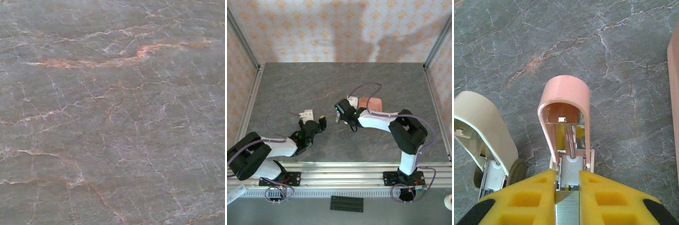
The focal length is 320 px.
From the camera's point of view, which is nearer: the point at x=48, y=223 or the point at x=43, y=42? point at x=48, y=223
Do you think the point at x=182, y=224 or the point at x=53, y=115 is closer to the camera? point at x=182, y=224
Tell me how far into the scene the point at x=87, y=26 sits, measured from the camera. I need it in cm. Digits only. 28.6
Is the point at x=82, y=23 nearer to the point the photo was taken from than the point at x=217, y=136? No
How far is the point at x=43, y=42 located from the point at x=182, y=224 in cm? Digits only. 17.1
